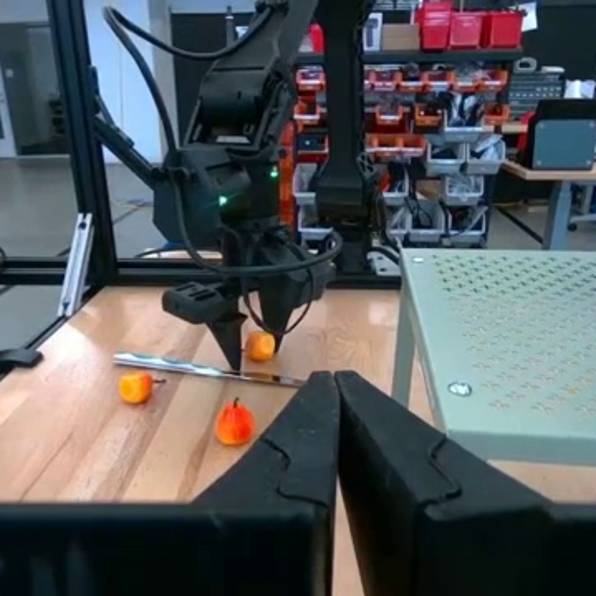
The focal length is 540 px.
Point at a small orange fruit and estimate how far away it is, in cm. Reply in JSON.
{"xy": [234, 429], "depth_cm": 42.7}
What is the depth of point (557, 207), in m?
2.46
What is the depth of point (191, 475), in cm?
40.1
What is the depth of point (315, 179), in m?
0.69
